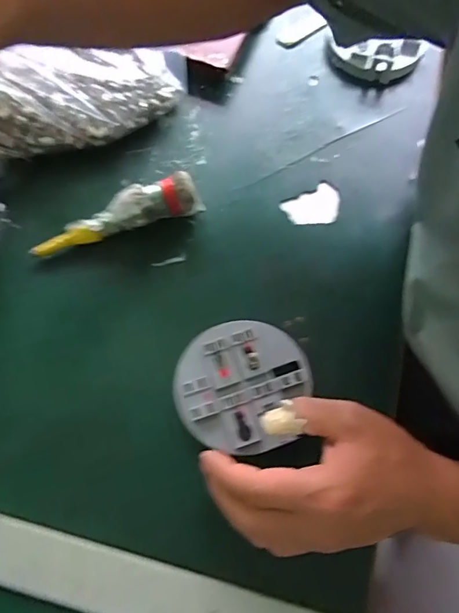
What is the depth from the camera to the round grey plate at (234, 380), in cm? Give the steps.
Edges: (172, 388), (313, 388)
True size across the line of sight ≈ 10.9 cm
Apparent size = 313 - 172 = 141 px
Focal length ≈ 450 px
Distance from the camera = focal length * true size / apparent size = 450 * 10.9 / 141 = 34.8 cm
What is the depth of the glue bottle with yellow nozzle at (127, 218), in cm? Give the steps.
Edges: (30, 251), (202, 202)
True size across the line of sight ≈ 15.9 cm
Apparent size = sqrt((202 - 30)^2 + (251 - 202)^2) = 179 px
Distance from the camera = focal length * true size / apparent size = 450 * 15.9 / 179 = 40.0 cm
